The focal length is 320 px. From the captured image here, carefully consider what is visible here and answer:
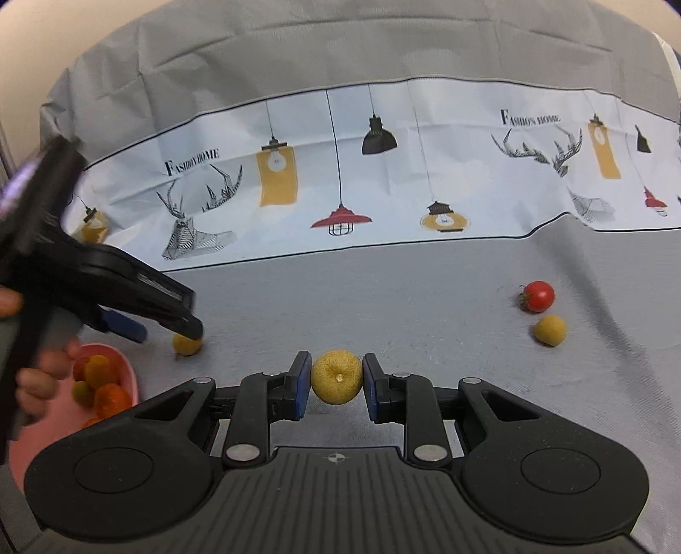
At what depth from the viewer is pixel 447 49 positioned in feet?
1.355

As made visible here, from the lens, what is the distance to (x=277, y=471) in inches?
2.06

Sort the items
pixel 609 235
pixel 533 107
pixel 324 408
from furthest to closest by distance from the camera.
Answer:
pixel 533 107 > pixel 609 235 > pixel 324 408

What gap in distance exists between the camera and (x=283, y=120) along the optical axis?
460 mm

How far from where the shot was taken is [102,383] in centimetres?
23.5

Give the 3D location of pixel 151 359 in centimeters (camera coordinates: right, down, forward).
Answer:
(-19.5, 7.8, 28.8)

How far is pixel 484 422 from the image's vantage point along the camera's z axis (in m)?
0.066

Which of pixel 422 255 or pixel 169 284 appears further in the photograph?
pixel 422 255

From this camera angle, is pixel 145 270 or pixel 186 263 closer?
pixel 145 270

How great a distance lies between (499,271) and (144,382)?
15.16 inches

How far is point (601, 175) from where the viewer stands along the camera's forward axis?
0.393 m

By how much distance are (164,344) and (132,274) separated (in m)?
0.174

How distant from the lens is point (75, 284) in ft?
0.470

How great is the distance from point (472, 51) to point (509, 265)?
0.402 meters

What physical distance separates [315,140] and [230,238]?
0.207 metres

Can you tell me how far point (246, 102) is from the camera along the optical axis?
443 millimetres

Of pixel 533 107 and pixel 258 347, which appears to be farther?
pixel 533 107

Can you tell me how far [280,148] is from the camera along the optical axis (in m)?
0.478

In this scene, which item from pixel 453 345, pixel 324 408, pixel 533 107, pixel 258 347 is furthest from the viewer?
pixel 533 107

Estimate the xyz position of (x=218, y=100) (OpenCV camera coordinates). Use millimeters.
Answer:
(-198, -306, 438)

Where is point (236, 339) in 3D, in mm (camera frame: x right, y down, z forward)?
(-99, 52, 295)

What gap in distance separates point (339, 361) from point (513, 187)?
16.45 inches

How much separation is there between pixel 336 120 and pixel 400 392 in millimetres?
473
